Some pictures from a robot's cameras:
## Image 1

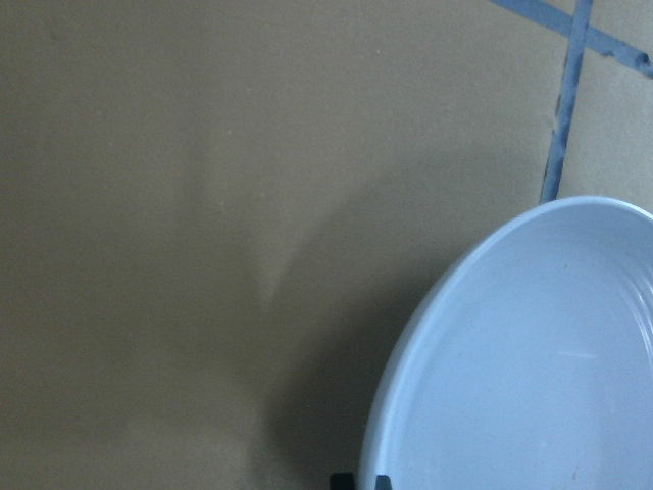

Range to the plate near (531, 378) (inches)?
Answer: 7.7 inches.
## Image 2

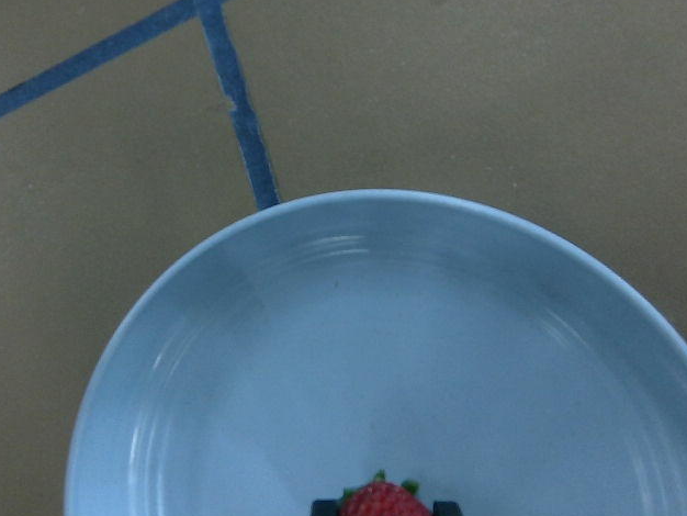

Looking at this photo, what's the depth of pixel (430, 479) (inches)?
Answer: 6.4 inches.
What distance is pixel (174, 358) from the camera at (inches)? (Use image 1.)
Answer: 6.0 inches.
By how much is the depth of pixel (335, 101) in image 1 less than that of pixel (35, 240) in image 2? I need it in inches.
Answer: 1.7 inches.
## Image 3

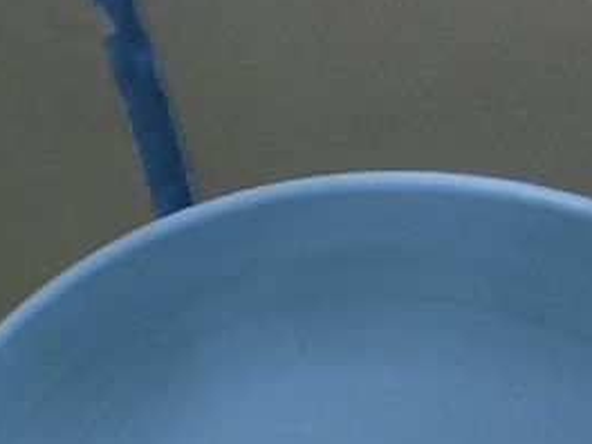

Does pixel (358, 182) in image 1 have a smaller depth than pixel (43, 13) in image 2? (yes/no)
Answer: Yes.
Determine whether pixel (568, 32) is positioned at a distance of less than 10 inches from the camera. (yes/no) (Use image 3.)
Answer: Yes.
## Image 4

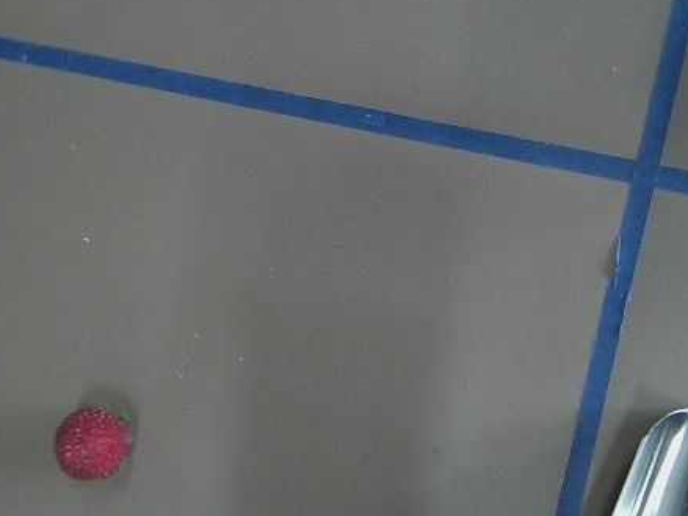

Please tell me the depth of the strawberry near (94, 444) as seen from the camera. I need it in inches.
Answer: 12.7 inches.
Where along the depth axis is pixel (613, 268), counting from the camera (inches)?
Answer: 12.0 inches.
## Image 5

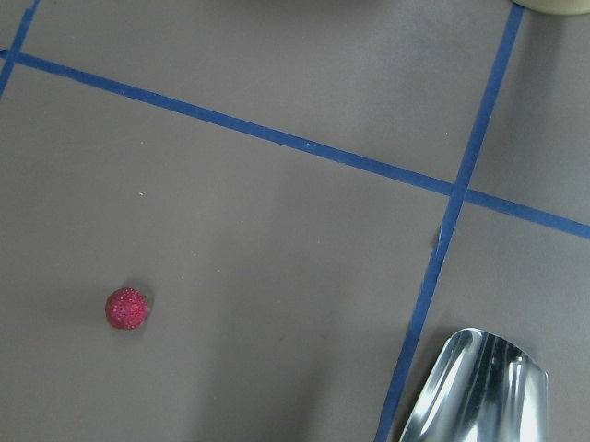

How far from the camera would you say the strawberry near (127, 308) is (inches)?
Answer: 12.5 inches.
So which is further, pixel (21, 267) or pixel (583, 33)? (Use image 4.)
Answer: Pixel (21, 267).
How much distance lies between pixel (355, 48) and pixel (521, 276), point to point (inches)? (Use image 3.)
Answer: 2.2 inches.
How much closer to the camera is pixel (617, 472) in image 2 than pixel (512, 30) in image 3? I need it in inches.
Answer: 2.1 inches.
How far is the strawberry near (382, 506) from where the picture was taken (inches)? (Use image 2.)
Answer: 5.6 inches.
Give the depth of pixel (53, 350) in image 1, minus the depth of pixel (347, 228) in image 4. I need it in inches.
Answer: -7.4 inches.
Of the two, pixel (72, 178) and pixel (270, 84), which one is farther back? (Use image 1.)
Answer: Pixel (270, 84).
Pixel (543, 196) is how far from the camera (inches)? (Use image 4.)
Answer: 12.2 inches.
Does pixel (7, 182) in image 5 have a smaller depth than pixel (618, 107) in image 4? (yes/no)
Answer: No.
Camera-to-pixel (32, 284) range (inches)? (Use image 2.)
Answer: 8.2 inches.
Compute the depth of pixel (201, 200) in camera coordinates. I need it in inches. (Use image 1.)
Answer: 5.9 inches.
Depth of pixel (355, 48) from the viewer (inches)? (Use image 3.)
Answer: 8.1 inches.
